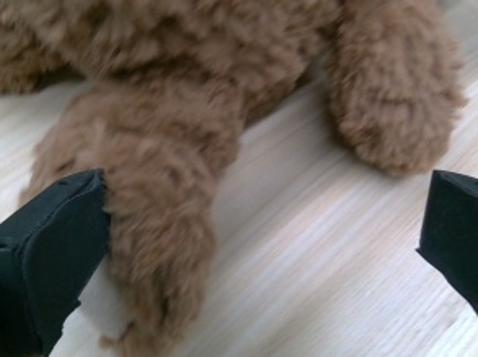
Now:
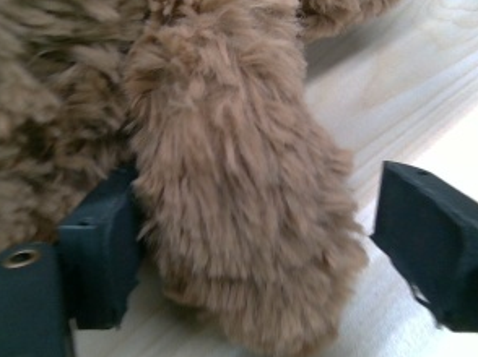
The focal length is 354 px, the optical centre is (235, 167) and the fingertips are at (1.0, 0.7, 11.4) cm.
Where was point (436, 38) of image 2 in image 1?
[476, 10]
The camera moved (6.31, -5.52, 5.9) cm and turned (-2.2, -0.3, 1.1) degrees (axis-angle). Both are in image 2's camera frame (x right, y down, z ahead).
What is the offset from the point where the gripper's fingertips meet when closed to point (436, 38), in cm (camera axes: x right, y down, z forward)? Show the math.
In image 1: (476, 10)
Lens distortion: small
Corrected for the turn = (476, 10) rotated by (2.2, 0.3, -1.1) degrees = (480, -12)
Disparity in y = -12 − 38 = -50 px
Pixels from centre = -12 − 167 = -179 px
Depth = (focal length × move down − pixels from centre × move ahead) / disparity = (354 × (-5.52) − (-179) × 5.9) / (-50) = (-1954.08 − (-1056.1)) / (-50) = -897.98 / (-50) = 18.0 cm
Right of the camera = (x − centre x) × depth / focal length = (436 − 235) × 18.0 / 354 = 10.2 cm
Down from the camera = (y − centre y) × depth / focal length = (38 − 167) × 18.0 / 354 = -6.6 cm
Offset = (right, down, depth) − fingertips = (10.2, -6.6, 18.0) − (1.0, 0.7, 11.4) = (9.2, -7.3, 6.6) cm
Would the fingertips close on that exact spot? no
